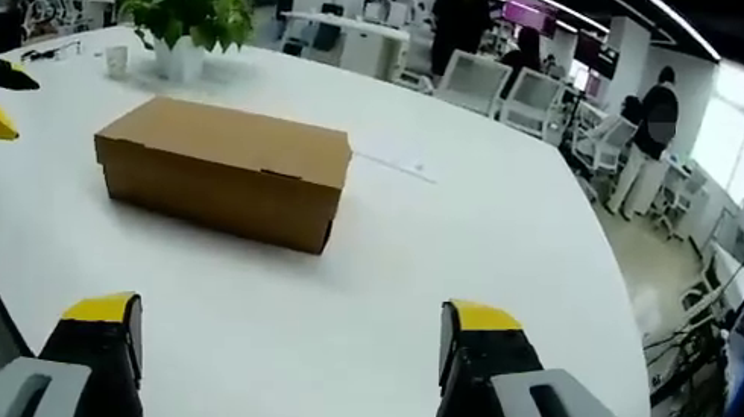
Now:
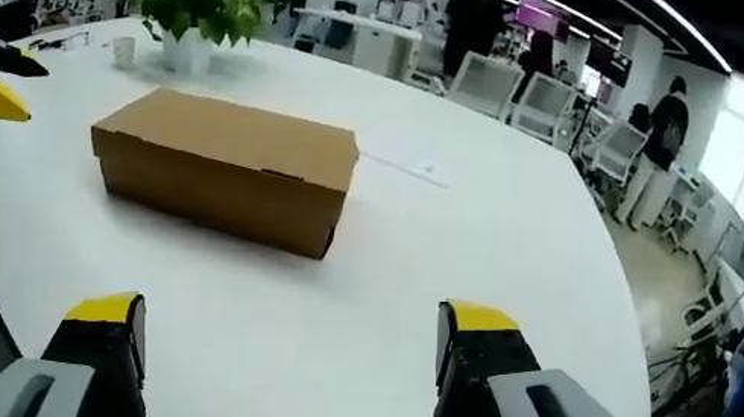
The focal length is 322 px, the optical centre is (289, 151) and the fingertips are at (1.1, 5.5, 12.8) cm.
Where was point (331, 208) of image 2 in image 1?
[328, 205]
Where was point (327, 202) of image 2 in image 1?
[323, 200]
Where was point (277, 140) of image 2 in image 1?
[272, 142]
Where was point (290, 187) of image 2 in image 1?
[287, 186]
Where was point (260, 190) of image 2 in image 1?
[258, 190]
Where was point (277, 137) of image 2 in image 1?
[272, 139]
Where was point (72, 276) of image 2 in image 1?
[79, 280]
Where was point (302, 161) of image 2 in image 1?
[298, 161]
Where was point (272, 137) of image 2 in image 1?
[268, 139]
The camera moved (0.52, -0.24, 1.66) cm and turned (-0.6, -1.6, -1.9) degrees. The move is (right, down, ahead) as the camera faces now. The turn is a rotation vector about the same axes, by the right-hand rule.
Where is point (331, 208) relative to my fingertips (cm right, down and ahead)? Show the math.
Same point in image 1: (328, 205)
Lens distortion: small
Corrected for the turn = (328, 205) rotated by (0.6, 1.6, 1.9) degrees = (335, 203)
Disparity in y = 203 - 208 = -5 px, too small to triangulate
Depth by eye ≈ 29.7 cm
Right of the camera = (x - centre x) × depth / focal length = (331 - 289) × 29.7 / 322 = 3.9 cm
Down from the camera = (y - centre y) × depth / focal length = (208 - 151) × 29.7 / 322 = 5.3 cm
Offset = (right, down, depth) - fingertips = (3.9, 5.3, 29.7) - (1.1, 5.5, 12.8) = (2.8, -0.2, 16.9) cm
Between the fingers? no
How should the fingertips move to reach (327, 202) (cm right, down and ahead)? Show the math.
Same point in image 1: (323, 200)
Lens distortion: small
Corrected for the turn = (323, 200) rotated by (0.6, 1.6, 1.9) degrees = (330, 198)
Disparity in y = 198 - 202 = -4 px, too small to triangulate
Depth by eye ≈ 29.6 cm
Right of the camera = (x - centre x) × depth / focal length = (327 - 289) × 29.6 / 322 = 3.5 cm
Down from the camera = (y - centre y) × depth / focal length = (202 - 151) × 29.6 / 322 = 4.7 cm
Offset = (right, down, depth) - fingertips = (3.5, 4.7, 29.6) - (1.1, 5.5, 12.8) = (2.4, -0.8, 16.8) cm
Between the fingers? no
